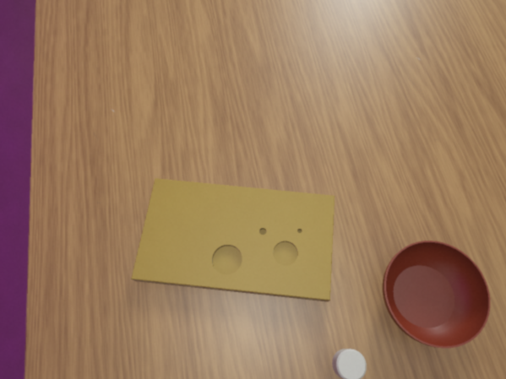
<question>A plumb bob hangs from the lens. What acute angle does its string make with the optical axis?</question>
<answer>22 degrees.</answer>
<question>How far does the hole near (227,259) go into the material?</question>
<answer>0.5 centimetres.</answer>
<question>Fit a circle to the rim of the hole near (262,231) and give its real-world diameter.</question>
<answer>0.6 centimetres.</answer>
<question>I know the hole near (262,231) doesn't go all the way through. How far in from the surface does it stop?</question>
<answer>0.4 centimetres.</answer>
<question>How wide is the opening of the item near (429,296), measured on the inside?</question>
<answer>7.9 centimetres.</answer>
